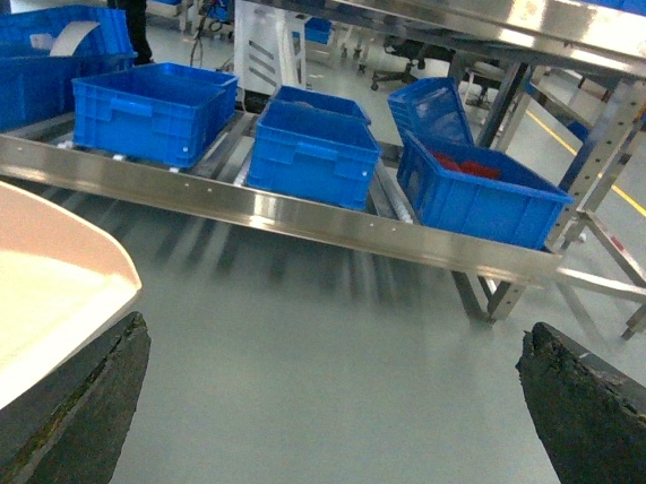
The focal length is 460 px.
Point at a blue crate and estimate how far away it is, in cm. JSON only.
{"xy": [315, 154], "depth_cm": 111.9}
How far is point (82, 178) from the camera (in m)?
1.115
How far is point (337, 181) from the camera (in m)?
1.169
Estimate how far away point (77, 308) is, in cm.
25.4
